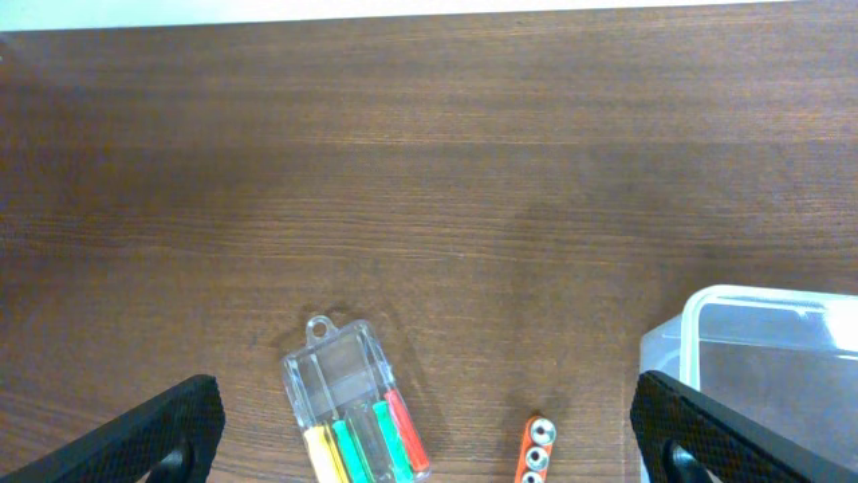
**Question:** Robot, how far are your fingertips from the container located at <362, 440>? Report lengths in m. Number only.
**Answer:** 0.231

